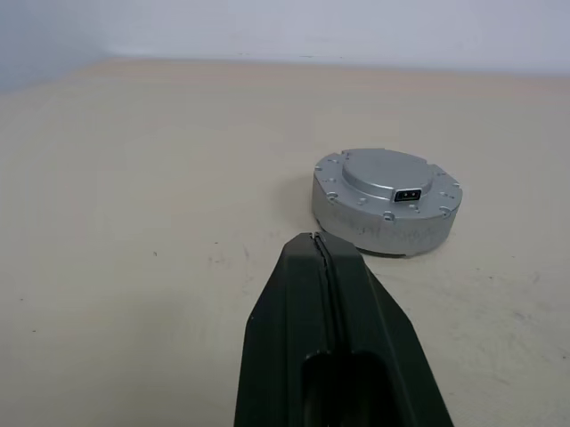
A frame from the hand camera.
The straight-line distance between the small dark connector at (407,194) and the surface at (200,318) is 12.4 cm.
The small dark connector at (407,194) sits 19.1 cm from the camera.
The range from the camera to the surface at (241,293) is 16.9 cm.
The distance from the camera to the surface at (329,312) is 6.5 cm.
Along the camera's viewing axis, the surface at (326,195) is 19.8 cm out.
In terms of distance to the camera, between the surface at (385,238) and the surface at (200,318) the larger belongs to the surface at (385,238).
The surface at (274,184) sits 25.7 cm from the camera.
